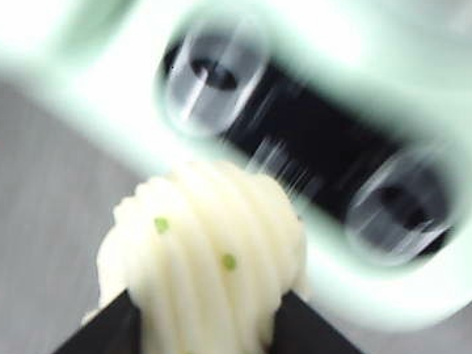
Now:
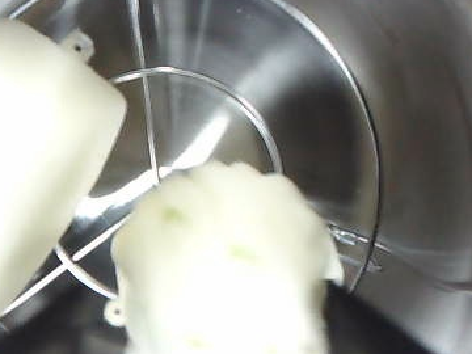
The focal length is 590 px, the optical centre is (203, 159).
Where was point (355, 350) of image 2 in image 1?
on the gripper
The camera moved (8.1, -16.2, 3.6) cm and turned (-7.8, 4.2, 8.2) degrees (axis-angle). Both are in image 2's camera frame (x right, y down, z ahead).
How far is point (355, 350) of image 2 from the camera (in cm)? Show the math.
Same point in image 1: it moves with the camera, so can't triangulate
Estimated depth ≈ 10.0 cm
